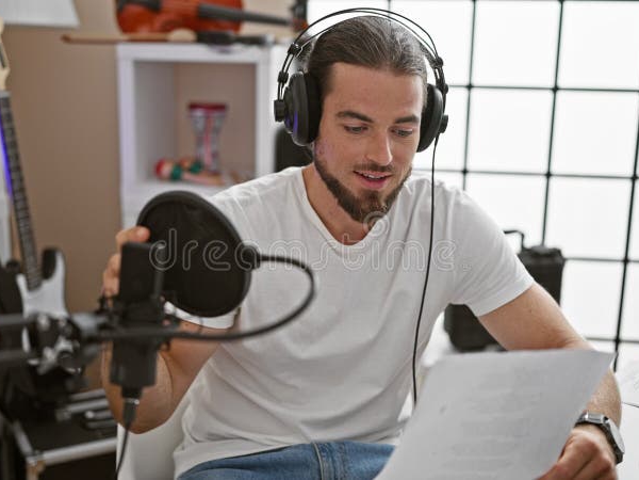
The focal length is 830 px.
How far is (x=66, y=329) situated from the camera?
70 centimetres

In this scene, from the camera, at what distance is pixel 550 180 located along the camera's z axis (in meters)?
2.65

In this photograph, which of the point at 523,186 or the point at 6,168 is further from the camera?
the point at 523,186

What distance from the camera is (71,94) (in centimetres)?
263

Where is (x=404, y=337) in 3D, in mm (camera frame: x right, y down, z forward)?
(145, 167, 1424)

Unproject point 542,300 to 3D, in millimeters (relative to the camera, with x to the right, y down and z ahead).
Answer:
(392, 106, 1464)

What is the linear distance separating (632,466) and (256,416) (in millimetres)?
581

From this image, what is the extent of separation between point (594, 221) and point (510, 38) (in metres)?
0.64

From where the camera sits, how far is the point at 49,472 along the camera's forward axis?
2117 mm

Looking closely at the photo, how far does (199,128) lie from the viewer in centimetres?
249

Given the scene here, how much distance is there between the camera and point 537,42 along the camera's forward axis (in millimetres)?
2574

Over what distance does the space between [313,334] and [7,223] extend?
1.29 metres

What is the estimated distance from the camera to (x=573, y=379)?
997mm

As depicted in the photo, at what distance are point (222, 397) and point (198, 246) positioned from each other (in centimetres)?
56

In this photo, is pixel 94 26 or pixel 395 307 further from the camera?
pixel 94 26

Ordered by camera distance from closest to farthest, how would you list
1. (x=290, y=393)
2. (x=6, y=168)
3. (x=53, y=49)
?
(x=290, y=393), (x=6, y=168), (x=53, y=49)

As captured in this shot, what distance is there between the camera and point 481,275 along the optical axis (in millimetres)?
1473

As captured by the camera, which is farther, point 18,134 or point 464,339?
point 18,134

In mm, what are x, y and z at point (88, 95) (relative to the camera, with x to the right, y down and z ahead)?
(-731, -457, 2626)

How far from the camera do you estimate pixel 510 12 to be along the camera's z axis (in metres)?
2.56

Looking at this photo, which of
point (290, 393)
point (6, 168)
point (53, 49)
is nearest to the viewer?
point (290, 393)

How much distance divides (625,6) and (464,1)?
475mm

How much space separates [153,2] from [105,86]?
45 centimetres
